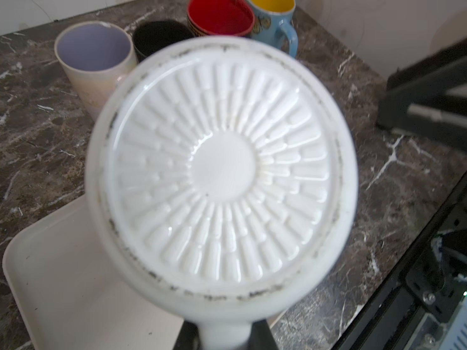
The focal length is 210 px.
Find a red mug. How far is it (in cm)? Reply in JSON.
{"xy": [216, 17], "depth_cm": 35.3}
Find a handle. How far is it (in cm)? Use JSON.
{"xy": [224, 338], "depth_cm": 6.8}
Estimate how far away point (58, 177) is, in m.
0.303
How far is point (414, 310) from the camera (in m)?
0.295
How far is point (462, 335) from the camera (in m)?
0.286
